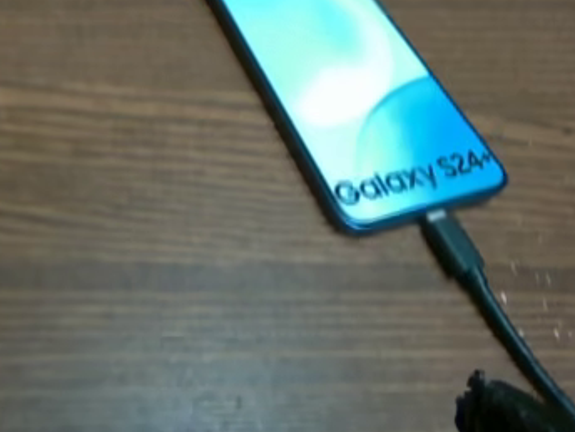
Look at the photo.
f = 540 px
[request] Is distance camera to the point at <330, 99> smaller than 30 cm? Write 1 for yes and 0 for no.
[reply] 1
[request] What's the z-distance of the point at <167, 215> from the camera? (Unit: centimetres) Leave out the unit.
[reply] 17
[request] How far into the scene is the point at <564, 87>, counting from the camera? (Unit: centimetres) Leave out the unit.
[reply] 27
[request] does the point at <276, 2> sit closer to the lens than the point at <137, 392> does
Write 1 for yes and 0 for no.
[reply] 0
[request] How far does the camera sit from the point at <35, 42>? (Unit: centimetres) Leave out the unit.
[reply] 19
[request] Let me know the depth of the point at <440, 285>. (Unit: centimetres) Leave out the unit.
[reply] 19
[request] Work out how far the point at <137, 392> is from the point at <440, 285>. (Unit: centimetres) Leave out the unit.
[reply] 10
